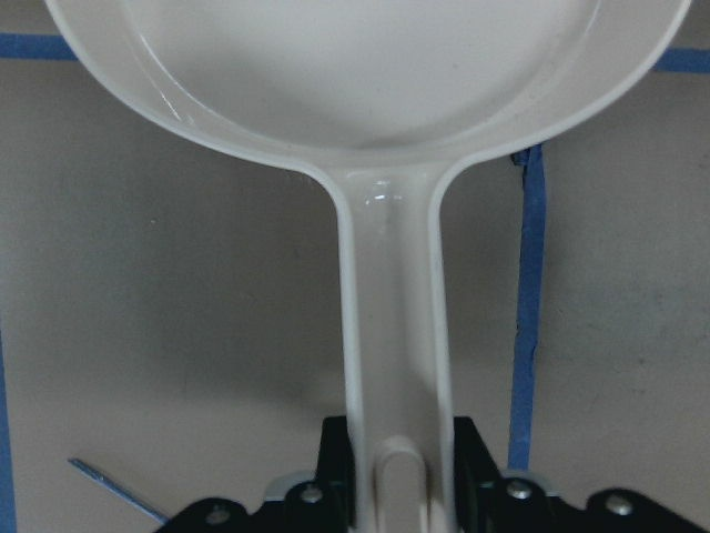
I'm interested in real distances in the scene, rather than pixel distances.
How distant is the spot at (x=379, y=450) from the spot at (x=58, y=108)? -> They're about 190 millimeters apart.
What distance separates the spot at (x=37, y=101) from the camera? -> It's about 214 millimeters away.
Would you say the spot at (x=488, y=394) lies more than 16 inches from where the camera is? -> No.
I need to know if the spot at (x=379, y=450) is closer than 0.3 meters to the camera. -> Yes.
